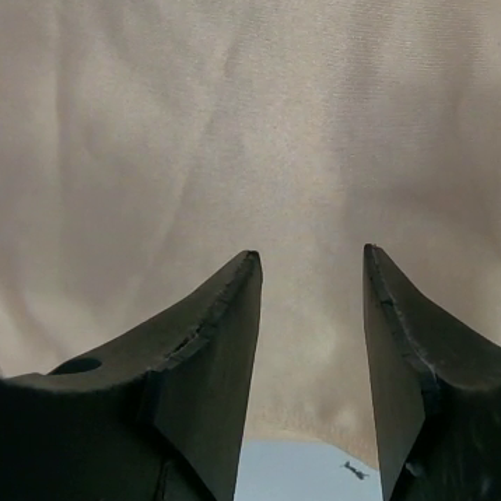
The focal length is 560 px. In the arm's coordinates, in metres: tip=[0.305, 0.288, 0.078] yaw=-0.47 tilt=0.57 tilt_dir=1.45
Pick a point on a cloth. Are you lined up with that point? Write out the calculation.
Cloth: pixel (161, 62)
Going straight down, the gripper lands at: (344, 202)
Error right in the picture ≈ -0.063 m
Error up in the picture ≈ 0.047 m
Picture right, in the arm's axes = (cos(yaw), sin(yaw)) = (cos(-0.47), sin(-0.47)) = (0.892, -0.453)
Picture up, in the arm's axes = (-sin(yaw), cos(yaw)) = (0.453, 0.892)
Move = error right * picture right + error up * picture up = -0.063 * (0.892, -0.453) + 0.047 * (0.453, 0.892) = (-0.035, 0.070) m
Goal = tip + move = (0.305, 0.288) + (-0.035, 0.070) = (0.270, 0.358) m
Length of the move = sqrt((-0.035)^2 + 0.070^2) = 0.078 m
Lined up (within 0.02 m)? 0.078 >= 0.02, so no
